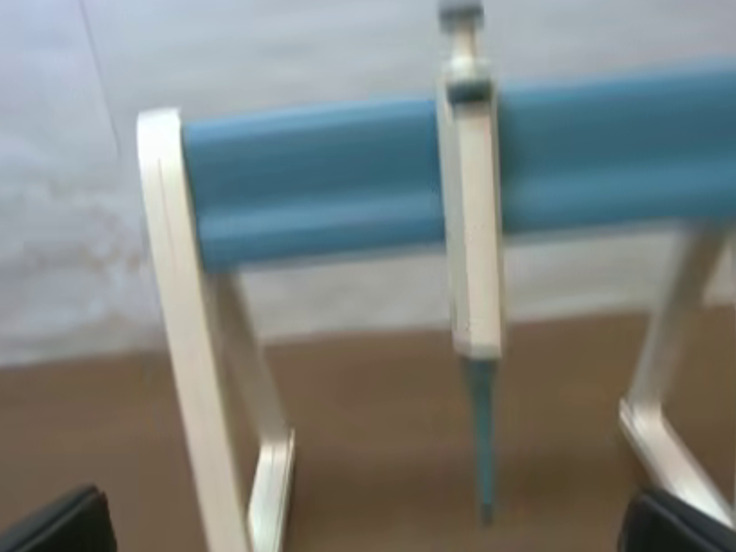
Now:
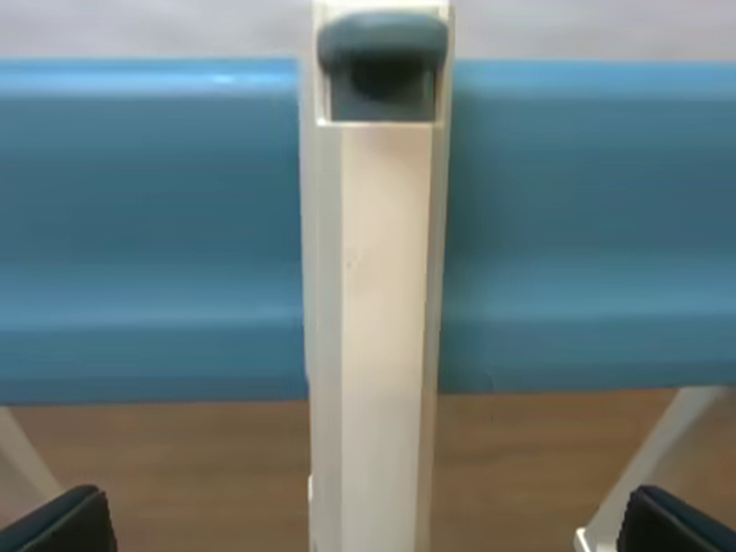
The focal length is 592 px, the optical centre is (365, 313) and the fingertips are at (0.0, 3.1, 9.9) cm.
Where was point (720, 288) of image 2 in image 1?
[640, 173]
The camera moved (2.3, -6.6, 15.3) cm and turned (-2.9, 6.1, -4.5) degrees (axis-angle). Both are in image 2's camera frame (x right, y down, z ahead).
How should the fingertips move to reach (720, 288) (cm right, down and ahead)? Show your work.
Same point in image 1: (640, 173)
Lens distortion: small
Without the rotation = (640, 173) rotated by (2.9, -6.1, 4.5) degrees = (580, 167)
Shift in x = 580 - 720 = -140 px
Pixels from centre = 580 - 365 = 215 px
Depth = (focal length · move right - pixels from centre · move ahead) / shift = (592 · 2.3 - 215 · 15.3) / (-140) = (1361.6 - 3289.5) / (-140) = -1927.9 / (-140) = 13.8 cm
Right of the camera = (x - centre x) · depth / focal length = (720 - 365) · 13.8 / 592 = 8.3 cm
Down from the camera = (y - centre y) · depth / focal length = (288 - 313) · 13.8 / 592 = -0.6 cm
Offset = (right, down, depth) - fingertips = (8.3, -0.6, 13.8) - (0.0, 3.1, 9.9) = (8.3, -3.7, 3.9) cm
If I closed now, would that point be between the fingertips? no
